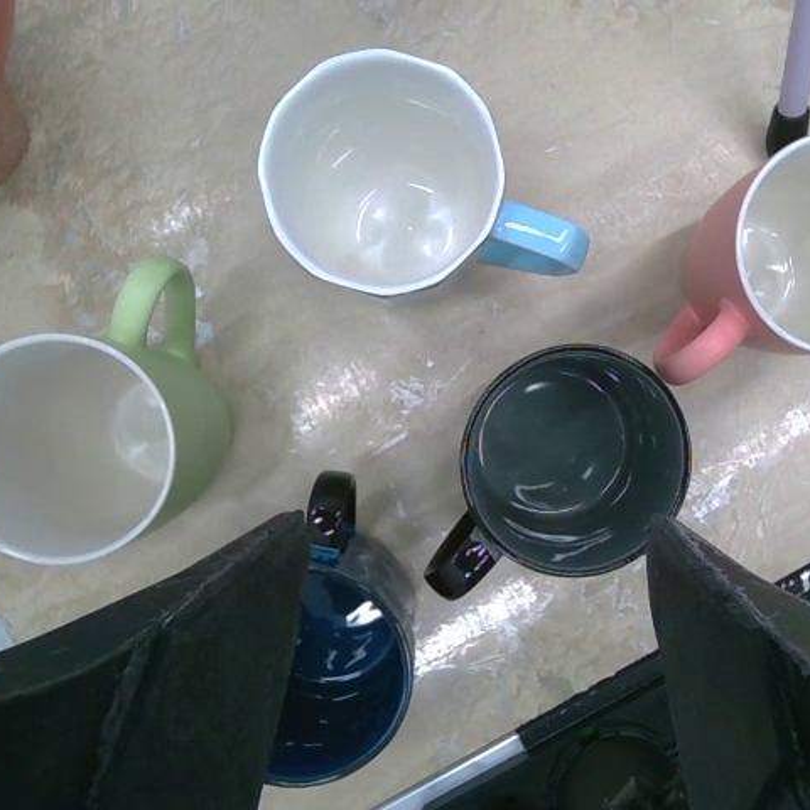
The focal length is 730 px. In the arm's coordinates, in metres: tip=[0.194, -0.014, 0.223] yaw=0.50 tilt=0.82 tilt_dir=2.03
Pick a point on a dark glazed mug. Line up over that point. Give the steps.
Dark glazed mug: pixel (574, 459)
Where the gripper would land: (478, 465)
Gap right in the picture ≈ 0.047 m
Gap up in the picture ≈ -0.004 m
Picture right, in the arm's axes = (cos(yaw), sin(yaw)) = (cos(0.50), sin(0.50)) = (0.878, 0.479)
Picture up, in the arm's axes = (-sin(yaw), cos(yaw)) = (-0.479, 0.878)
Move = gap right × picture right + gap up × picture up = 0.047 × (0.878, 0.479) + (-0.004) × (-0.479, 0.878) = (0.043, 0.019) m
Goal = tip + move = (0.194, -0.014) + (0.043, 0.019) = (0.237, 0.005) m
Length of the move = √(0.043² + 0.019²) = 0.047 m
Already lined up (within 0.02 m)? 0.047 ≥ 0.02, so no
